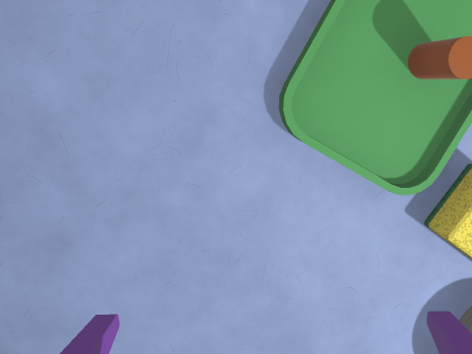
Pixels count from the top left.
Q1. In a straight line, how far is the cylinder at [447, 59] from the fingertips?
A1. 21.5 centimeters

Q2. Looking at the image, does the tray at [379, 93] sit to the right of the end effector? Reply YES or NO.
A2. YES

Q3. whats the distance gripper tips -> the spot at [124, 71]
A3. 22.1 centimeters

